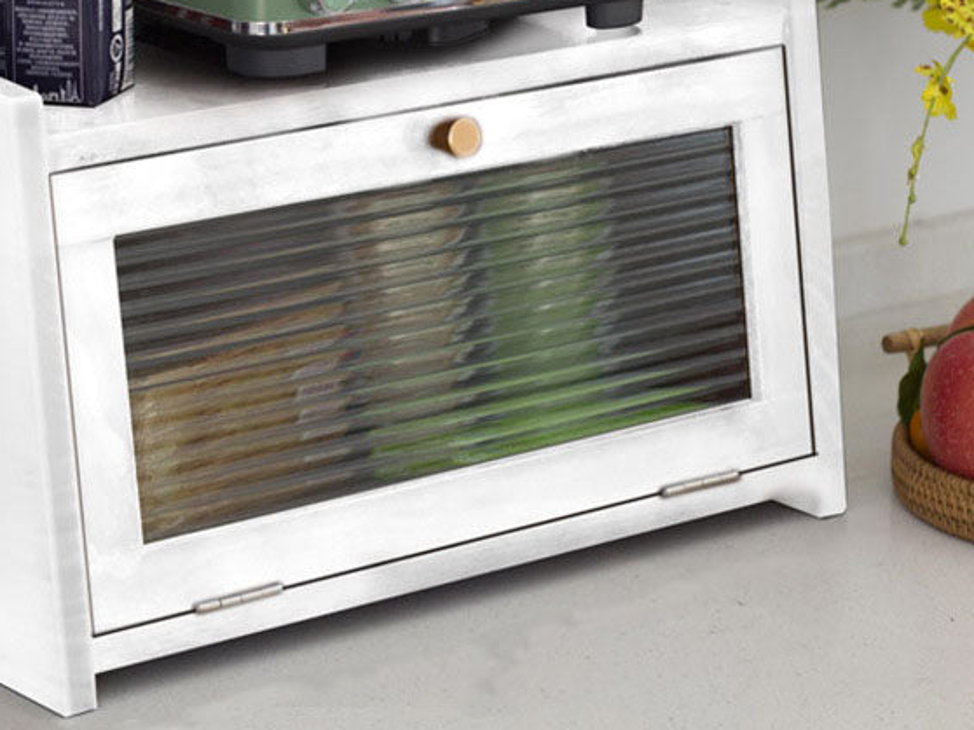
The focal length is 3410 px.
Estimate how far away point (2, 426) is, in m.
1.55
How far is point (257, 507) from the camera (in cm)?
160.9
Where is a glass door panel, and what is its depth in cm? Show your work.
Position in the image: (425, 329)
Edges: (74, 428), (791, 229)
Apparent size = sqrt((791 - 74)^2 + (428 - 229)^2) = 744 px
Physical size ≈ 35.8 cm
Distance from the camera = focal length * physical size / apparent size = 3410 * 35.8 / 744 = 164.1 cm
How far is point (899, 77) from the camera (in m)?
2.08
